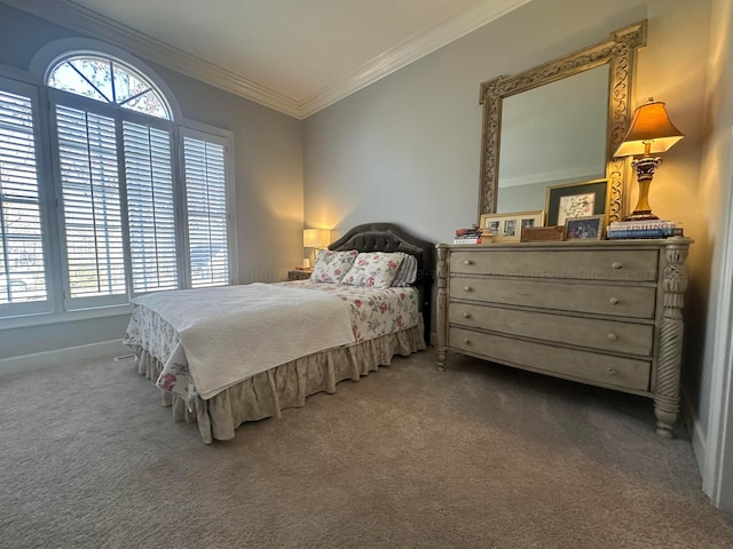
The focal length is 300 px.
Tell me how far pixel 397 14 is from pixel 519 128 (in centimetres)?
149

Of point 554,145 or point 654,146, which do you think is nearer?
point 654,146

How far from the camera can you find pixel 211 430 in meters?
1.55

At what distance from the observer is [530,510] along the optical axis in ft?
3.66

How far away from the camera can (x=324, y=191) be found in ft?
14.0

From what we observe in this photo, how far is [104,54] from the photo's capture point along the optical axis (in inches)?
114

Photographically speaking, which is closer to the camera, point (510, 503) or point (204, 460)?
point (510, 503)

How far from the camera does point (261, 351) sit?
67.6 inches

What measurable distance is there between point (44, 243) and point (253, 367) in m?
2.48

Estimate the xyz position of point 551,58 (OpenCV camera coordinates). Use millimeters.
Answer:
(1409, -1645, 2314)

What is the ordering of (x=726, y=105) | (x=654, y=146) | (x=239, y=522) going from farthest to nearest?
(x=654, y=146)
(x=726, y=105)
(x=239, y=522)

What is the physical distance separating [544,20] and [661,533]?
10.2ft

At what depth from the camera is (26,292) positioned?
8.35ft

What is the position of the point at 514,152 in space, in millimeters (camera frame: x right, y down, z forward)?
(1229, -1011, 2518)

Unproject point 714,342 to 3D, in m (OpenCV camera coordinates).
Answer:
(1.51, 0.30, 1.32)

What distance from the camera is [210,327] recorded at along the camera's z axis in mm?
1559

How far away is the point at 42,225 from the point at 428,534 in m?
3.62

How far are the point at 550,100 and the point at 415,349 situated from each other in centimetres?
232

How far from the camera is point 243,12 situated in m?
2.67

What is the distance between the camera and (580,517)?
108 cm

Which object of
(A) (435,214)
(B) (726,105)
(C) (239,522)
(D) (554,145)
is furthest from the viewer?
(A) (435,214)

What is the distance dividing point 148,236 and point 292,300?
86.5 inches
